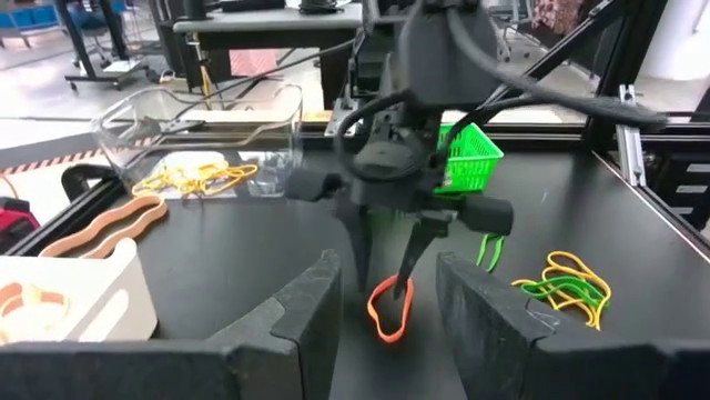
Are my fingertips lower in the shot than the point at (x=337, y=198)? yes
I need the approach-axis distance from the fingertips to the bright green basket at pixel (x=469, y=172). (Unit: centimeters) approximately 35.2 centimeters
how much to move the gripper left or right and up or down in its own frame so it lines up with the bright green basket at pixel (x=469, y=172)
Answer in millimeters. 132 millimeters to the right and 65 millimeters down
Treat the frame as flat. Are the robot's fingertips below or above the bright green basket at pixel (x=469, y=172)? below
